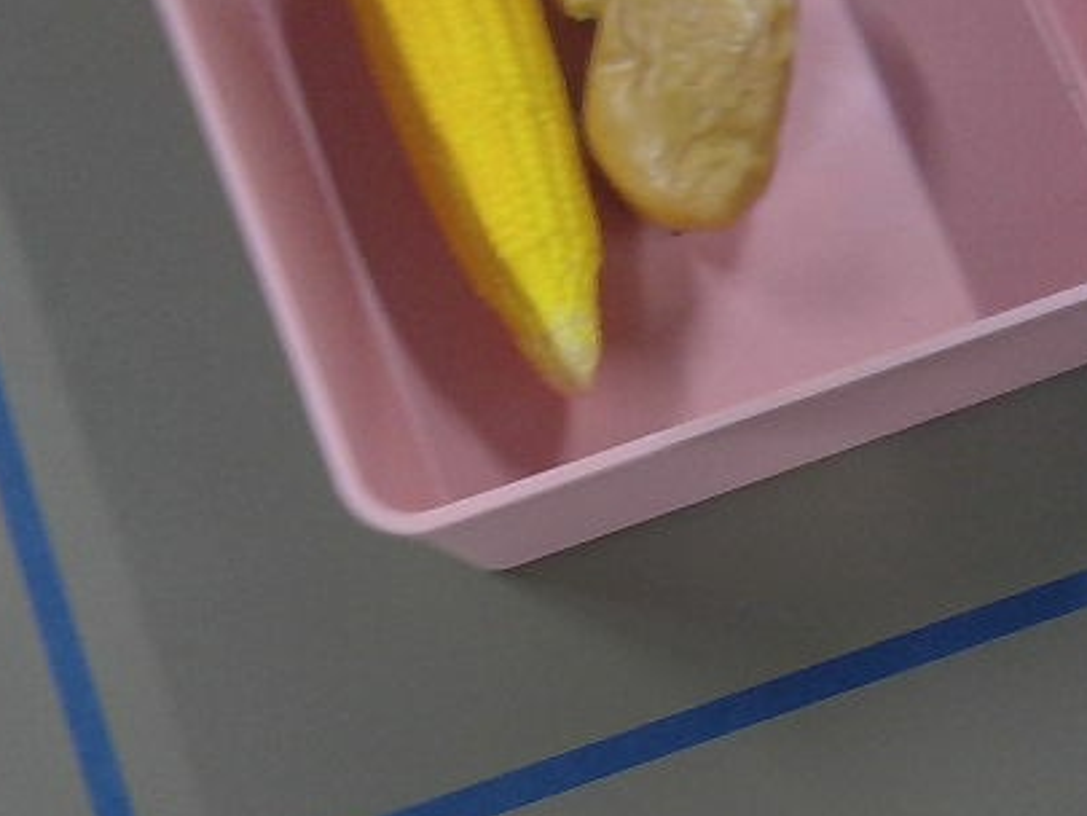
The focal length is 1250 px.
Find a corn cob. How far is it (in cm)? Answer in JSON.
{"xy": [452, 9], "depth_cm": 33.1}
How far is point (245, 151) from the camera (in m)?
0.284
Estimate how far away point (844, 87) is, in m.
0.379
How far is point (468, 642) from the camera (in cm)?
35.0
